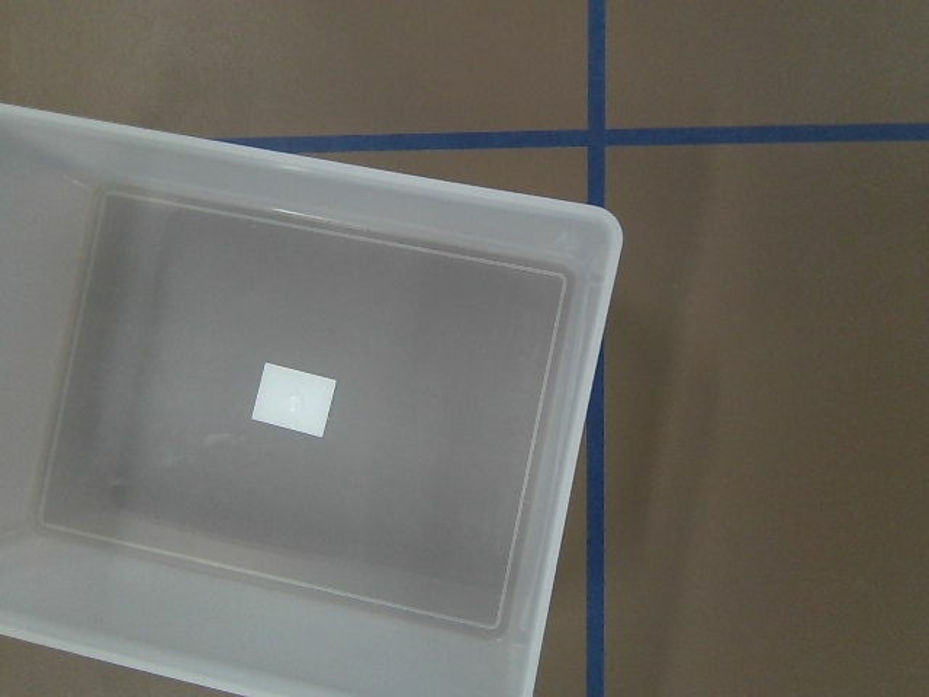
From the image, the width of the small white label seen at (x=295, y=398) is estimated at 4 centimetres.
